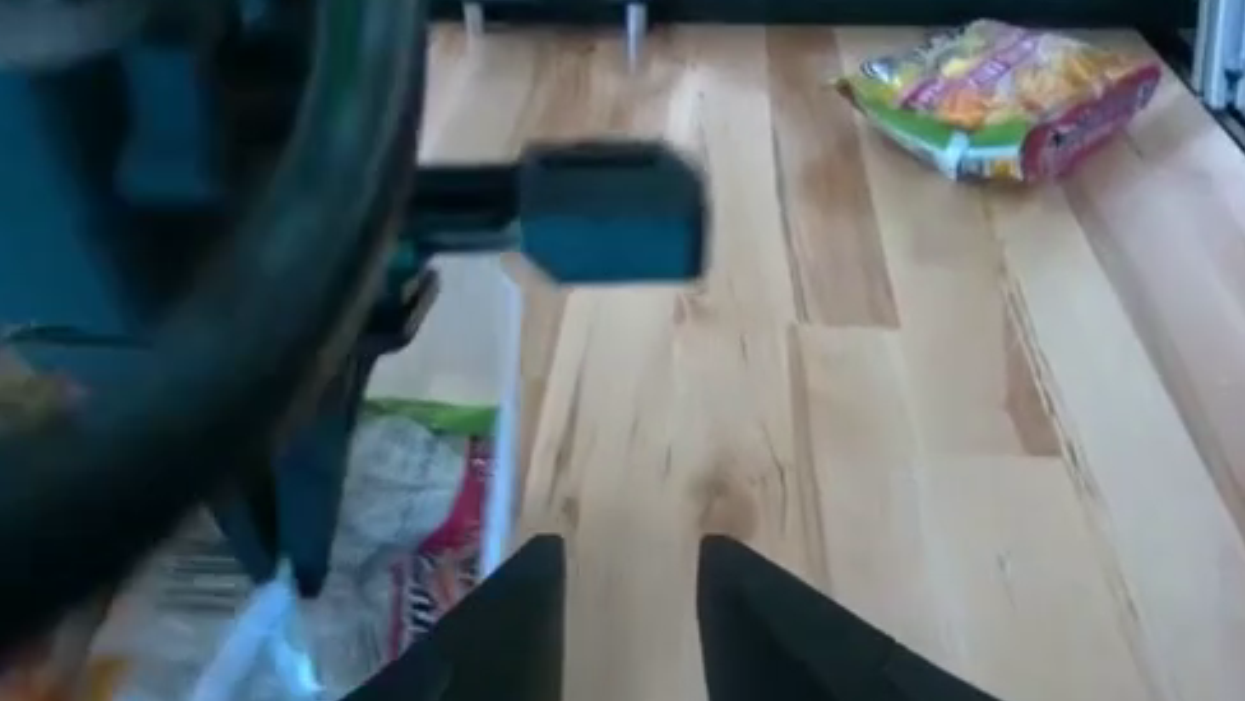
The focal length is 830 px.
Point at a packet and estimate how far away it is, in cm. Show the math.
Position in the image: (1006, 98)
Edges: (839, 90), (1140, 110)
Size in pixels = √((1140 - 839)² + (110 - 90)²) = 302 px
Actual size ≈ 14.6 cm
Depth = focal length × actual size / size in pixels = 830 × 14.6 / 302 = 40.1 cm
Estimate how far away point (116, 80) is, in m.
0.086
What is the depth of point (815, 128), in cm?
43.4
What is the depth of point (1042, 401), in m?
0.289
